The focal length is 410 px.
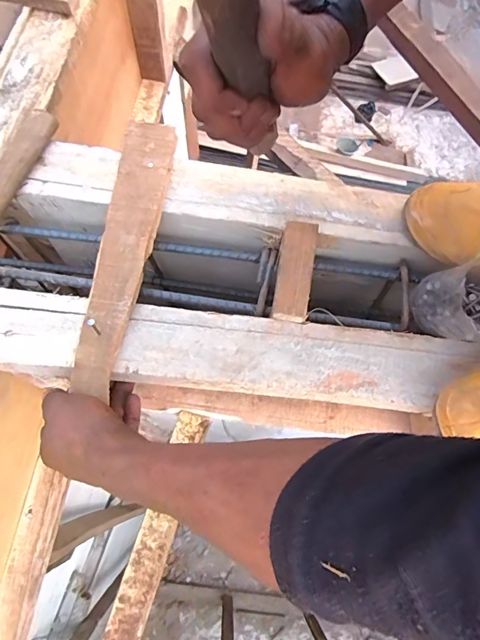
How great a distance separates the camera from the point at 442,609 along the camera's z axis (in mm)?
131

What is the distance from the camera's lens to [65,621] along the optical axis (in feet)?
5.01

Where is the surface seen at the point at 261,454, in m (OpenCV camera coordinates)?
(0.011, 0.071, 0.216)

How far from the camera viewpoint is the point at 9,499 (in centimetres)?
61.9

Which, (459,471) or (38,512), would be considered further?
(38,512)

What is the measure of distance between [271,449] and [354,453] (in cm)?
5.2

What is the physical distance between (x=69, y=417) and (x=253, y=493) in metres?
0.18

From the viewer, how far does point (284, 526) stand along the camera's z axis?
0.17 metres

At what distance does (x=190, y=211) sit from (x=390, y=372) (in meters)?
0.26

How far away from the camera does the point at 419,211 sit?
405mm

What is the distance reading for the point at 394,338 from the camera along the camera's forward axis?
402 millimetres

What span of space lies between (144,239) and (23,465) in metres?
0.47

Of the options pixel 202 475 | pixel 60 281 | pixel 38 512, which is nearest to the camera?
pixel 202 475

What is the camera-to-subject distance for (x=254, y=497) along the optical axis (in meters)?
0.20

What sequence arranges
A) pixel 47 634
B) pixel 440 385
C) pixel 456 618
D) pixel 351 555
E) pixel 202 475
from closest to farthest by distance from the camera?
1. pixel 456 618
2. pixel 351 555
3. pixel 202 475
4. pixel 440 385
5. pixel 47 634

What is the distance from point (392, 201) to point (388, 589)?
409 mm

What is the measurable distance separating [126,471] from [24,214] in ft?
1.20

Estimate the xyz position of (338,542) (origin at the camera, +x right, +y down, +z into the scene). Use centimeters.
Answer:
(3.7, 8.5, 15.5)

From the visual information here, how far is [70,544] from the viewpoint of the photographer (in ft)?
3.52

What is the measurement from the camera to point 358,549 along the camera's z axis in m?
0.15

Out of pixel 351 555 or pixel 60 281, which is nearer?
pixel 351 555

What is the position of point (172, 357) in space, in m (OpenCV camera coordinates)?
(-0.064, 0.035, 0.384)

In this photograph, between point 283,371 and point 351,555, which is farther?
point 283,371
